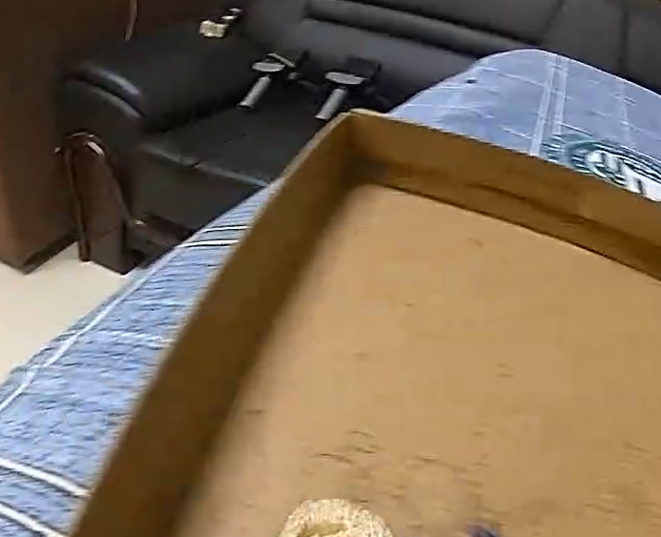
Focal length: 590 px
**Is the point at (x=445, y=451) at a shallower depth than the point at (x=131, y=321)? (Y/N)**
Y

**What's nearer the camera in this picture, the point at (x=233, y=86) or the point at (x=185, y=161)?**
the point at (x=185, y=161)

**Work out how far the point at (x=476, y=524) is from the camera's viewpoint. Round it.**
0.16 m

**Is the distance from the camera to the point at (x=421, y=204) smaller than the distance from the camera to the point at (x=32, y=320)? (Y/N)**
Y

**Based on this photo, what's the distance between the point at (x=421, y=204) and the point at (x=185, y=161)? Round it.**
0.94 m

